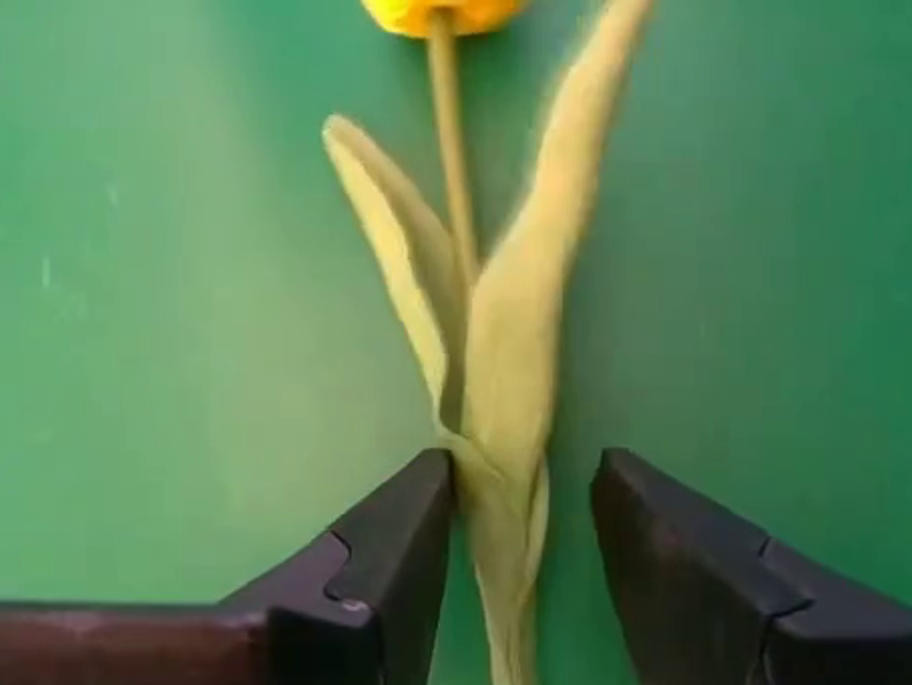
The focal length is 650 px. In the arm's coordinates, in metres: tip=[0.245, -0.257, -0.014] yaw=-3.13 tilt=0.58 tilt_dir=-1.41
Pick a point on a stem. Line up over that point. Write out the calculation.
Stem: at (442, 43)
Going straight down, the gripper lands at: (505, 483)
Offset right in the picture ≈ -0.009 m
Offset up in the picture ≈ 0.074 m
Picture right, in the arm's axes = (cos(yaw), sin(yaw)) = (cos(-3.13), sin(-3.13)) = (-1.000, -0.012)
Picture up, in the arm's axes = (-sin(yaw), cos(yaw)) = (0.012, -1.000)
Move = offset right × picture right + offset up × picture up = -0.009 × (-1.000, -0.012) + 0.074 × (0.012, -1.000) = (0.010, -0.074) m
New position = tip + move = (0.245, -0.257) + (0.010, -0.074) = (0.255, -0.331) m
Length of the move = √(0.010² + (-0.074)²) = 0.075 m
Lined up already (within 0.02 m)? 0.075 ≥ 0.02, so no
